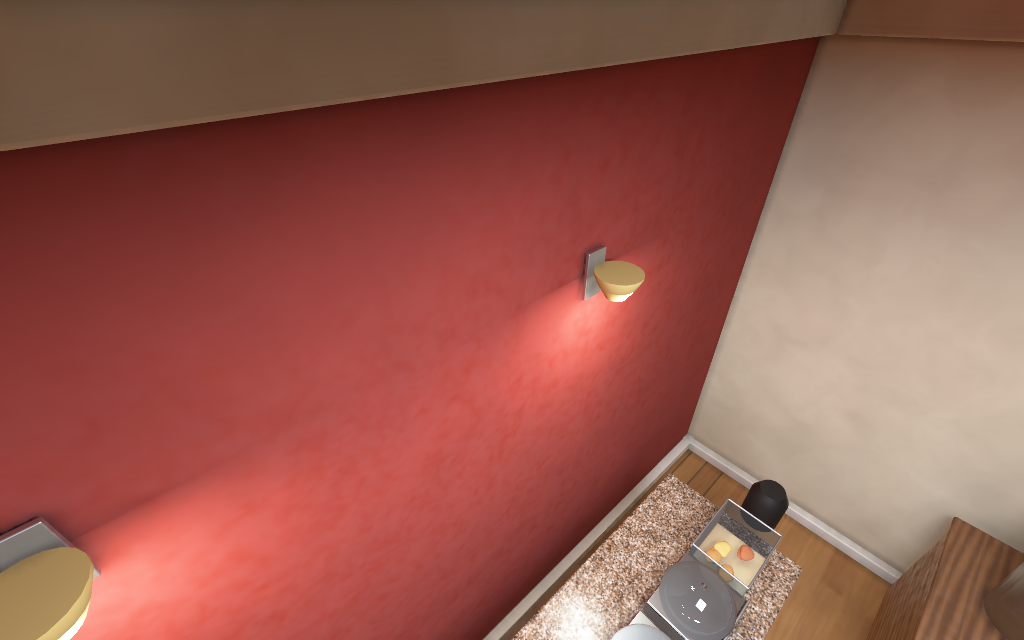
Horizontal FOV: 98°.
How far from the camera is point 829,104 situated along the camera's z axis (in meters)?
2.28

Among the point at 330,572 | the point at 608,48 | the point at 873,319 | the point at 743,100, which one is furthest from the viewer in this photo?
the point at 873,319

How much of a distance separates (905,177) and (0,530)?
3306 millimetres

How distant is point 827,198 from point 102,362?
3.04 m

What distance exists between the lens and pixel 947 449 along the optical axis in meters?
2.49

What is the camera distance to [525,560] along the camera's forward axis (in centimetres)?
258.9

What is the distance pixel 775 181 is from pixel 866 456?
1838 millimetres

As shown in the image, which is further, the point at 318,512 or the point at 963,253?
the point at 963,253

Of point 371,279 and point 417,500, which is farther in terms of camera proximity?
point 417,500

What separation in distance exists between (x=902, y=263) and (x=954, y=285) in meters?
0.23

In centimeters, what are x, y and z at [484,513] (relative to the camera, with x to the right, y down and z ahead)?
(-12.2, 86.1, 198.8)

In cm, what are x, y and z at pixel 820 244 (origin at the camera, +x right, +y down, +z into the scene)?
(176.7, -43.2, 255.8)

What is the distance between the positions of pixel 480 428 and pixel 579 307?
1.983ft

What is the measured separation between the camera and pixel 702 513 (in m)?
2.42

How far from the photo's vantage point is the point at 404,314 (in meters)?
1.18

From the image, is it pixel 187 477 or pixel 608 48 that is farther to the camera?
pixel 608 48

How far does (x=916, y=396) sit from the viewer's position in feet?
8.21

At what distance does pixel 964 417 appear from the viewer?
2375 mm

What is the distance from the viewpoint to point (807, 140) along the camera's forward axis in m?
2.41

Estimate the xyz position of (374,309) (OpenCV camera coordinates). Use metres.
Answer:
(-0.342, -0.026, 1.112)

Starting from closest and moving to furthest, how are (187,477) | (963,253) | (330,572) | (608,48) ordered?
(187,477)
(608,48)
(330,572)
(963,253)

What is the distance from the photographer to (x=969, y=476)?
2.46 m

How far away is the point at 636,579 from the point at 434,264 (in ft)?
6.15
